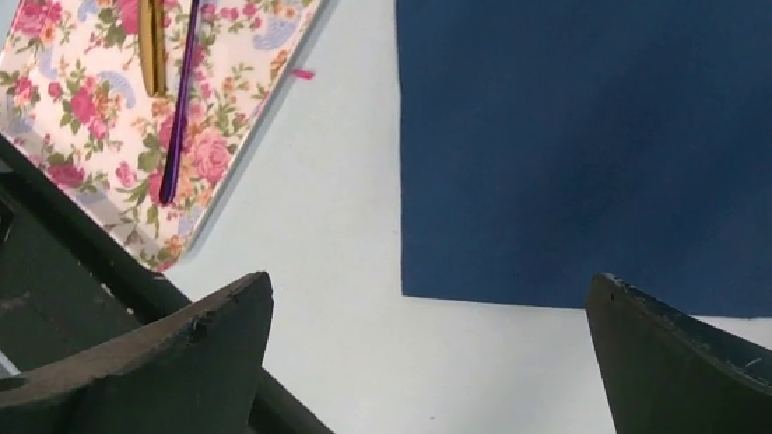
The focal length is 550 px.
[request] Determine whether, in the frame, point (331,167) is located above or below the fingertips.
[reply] Above.
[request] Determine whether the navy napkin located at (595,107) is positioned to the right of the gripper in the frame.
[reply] Yes.
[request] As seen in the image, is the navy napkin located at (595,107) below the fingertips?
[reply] No.
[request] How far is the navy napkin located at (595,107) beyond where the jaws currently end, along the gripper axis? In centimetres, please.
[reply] 14.4
